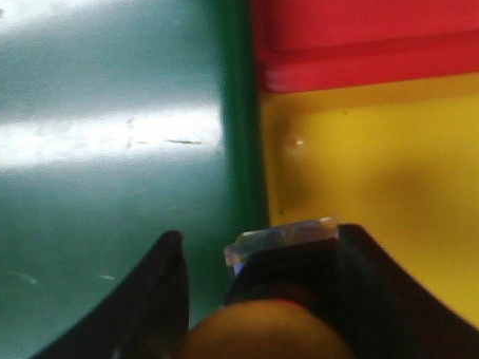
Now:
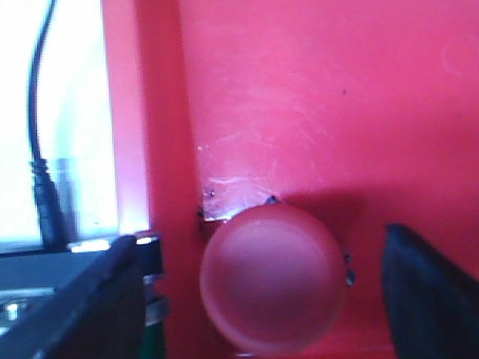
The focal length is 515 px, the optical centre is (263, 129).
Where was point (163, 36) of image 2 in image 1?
out of view
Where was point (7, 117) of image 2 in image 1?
out of view
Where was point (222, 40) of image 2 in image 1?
out of view
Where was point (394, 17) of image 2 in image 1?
out of view
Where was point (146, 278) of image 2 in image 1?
on the gripper
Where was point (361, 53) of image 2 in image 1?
out of view
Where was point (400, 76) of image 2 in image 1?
out of view
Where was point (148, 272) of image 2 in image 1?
on the gripper
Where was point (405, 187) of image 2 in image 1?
out of view
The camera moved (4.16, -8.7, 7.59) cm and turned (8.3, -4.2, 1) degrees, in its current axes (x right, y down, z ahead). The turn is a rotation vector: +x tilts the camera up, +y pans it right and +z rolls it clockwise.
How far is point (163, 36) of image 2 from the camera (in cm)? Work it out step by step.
Match in image 1: out of view, so can't triangulate
Estimated depth ≈ 22.1 cm
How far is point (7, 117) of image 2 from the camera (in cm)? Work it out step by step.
Match in image 1: out of view, so can't triangulate
Estimated depth ≈ 23.5 cm
